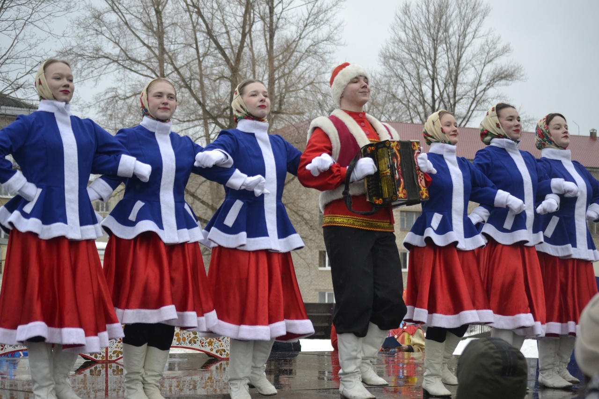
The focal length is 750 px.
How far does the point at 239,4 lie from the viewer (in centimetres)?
1995

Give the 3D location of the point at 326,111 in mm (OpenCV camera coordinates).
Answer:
(733, -2397, 20453)

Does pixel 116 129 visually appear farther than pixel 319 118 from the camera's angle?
Yes

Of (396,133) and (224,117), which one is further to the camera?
(224,117)

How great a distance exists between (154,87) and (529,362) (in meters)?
5.42

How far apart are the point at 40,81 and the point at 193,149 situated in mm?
1122

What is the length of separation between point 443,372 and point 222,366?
2.50 m

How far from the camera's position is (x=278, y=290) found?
4.95m

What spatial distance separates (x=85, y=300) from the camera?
169 inches

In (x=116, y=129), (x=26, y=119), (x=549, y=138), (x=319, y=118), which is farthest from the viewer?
(x=116, y=129)

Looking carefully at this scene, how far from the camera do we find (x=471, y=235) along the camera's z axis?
18.2ft

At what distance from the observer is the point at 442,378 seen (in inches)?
227

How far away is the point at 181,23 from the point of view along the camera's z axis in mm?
19578

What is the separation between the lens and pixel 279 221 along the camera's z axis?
5137 mm

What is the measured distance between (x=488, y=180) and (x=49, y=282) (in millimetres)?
3440

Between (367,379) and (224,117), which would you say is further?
(224,117)

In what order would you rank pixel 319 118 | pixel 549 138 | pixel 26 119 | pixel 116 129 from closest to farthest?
pixel 26 119, pixel 319 118, pixel 549 138, pixel 116 129

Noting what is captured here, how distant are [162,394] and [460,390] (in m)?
3.62

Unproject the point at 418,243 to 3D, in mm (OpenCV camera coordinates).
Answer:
(881, 323, 5578)

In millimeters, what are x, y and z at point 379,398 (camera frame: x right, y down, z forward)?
(524, 1307, 4934)

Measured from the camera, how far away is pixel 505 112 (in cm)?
623

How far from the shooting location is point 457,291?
5.35m

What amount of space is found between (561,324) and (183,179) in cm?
331
